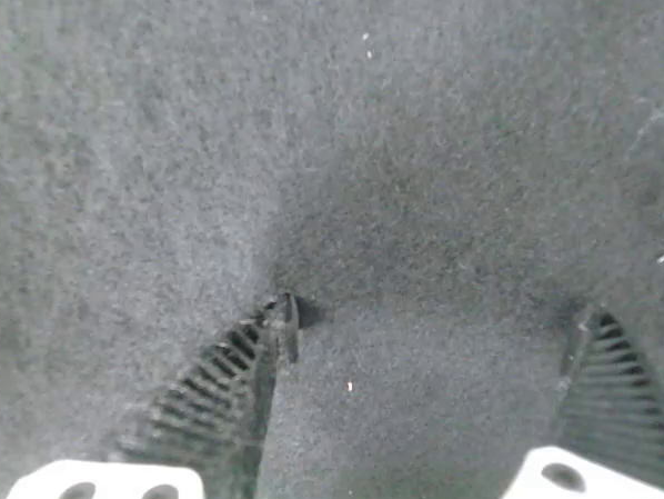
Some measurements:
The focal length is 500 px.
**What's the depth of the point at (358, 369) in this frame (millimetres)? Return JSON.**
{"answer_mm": 128}

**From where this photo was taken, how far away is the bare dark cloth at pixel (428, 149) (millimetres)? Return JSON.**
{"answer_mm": 106}

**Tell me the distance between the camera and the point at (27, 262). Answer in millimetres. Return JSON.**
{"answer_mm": 115}

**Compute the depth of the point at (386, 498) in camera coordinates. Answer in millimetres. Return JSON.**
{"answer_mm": 146}

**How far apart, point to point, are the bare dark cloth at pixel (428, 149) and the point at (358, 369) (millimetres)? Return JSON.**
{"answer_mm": 58}

